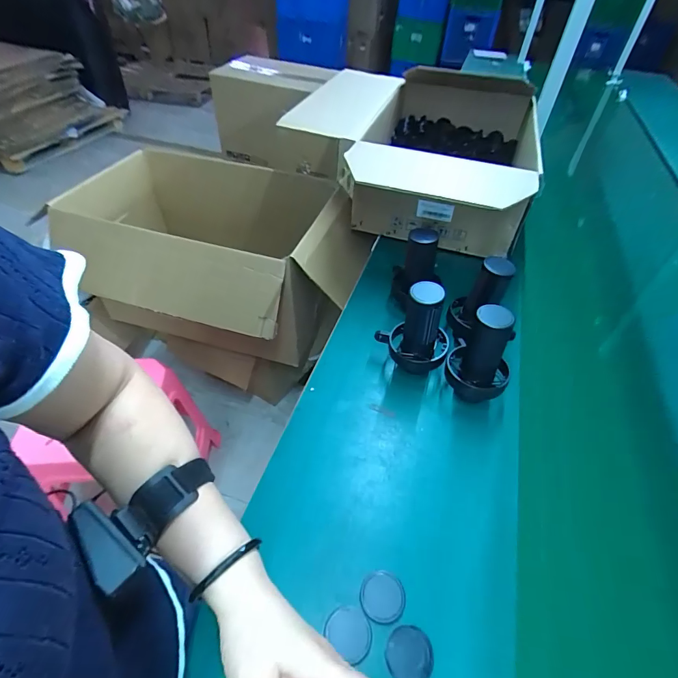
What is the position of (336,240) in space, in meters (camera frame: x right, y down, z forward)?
(-0.006, -0.256, 1.014)

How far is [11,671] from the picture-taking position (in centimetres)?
13.2

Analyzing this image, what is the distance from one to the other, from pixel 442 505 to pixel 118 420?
41.7 cm

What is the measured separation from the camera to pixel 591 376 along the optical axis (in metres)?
2.04

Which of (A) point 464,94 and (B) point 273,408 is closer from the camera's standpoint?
(A) point 464,94

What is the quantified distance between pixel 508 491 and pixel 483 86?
117.8 centimetres

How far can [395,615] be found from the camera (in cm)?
44.3

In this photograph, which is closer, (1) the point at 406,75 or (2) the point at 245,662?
(2) the point at 245,662

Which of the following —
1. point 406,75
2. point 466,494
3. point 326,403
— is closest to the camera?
point 466,494

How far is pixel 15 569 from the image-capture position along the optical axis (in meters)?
0.14

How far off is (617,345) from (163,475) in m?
2.15

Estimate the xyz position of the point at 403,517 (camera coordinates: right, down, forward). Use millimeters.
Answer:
(85, 237, 517)

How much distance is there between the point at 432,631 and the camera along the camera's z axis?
43.5cm

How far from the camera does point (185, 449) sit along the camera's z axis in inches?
12.41

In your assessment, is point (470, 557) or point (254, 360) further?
point (254, 360)

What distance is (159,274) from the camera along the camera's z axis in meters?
0.91

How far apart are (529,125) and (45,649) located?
1419 mm

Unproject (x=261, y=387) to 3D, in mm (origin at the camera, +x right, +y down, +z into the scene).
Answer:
(-294, 183, 1474)

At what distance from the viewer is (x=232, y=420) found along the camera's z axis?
147.7 cm

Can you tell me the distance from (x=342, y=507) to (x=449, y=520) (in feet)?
0.46

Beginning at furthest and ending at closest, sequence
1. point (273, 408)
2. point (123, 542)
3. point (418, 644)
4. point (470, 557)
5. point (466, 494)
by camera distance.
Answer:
point (273, 408) > point (466, 494) > point (470, 557) > point (418, 644) > point (123, 542)

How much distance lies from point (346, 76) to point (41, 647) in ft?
5.14

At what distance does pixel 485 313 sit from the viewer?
0.57 metres
